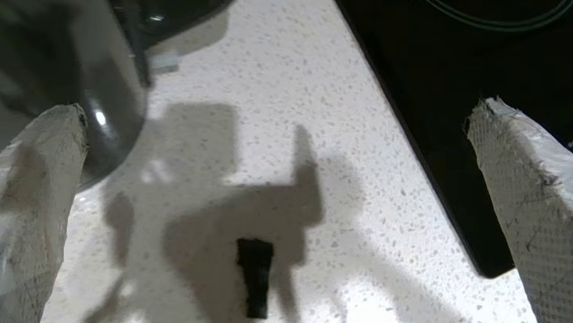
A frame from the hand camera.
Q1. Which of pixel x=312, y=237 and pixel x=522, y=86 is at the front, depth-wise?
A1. pixel x=312, y=237

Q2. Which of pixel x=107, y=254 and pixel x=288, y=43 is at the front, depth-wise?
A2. pixel x=107, y=254

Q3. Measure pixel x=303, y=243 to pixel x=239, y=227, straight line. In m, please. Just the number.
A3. 0.046

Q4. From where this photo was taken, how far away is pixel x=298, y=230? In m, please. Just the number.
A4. 0.356

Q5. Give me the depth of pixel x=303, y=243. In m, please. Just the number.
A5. 0.354

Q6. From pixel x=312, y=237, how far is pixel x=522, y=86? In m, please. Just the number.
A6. 0.219

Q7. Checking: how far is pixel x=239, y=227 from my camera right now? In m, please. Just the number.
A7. 0.347

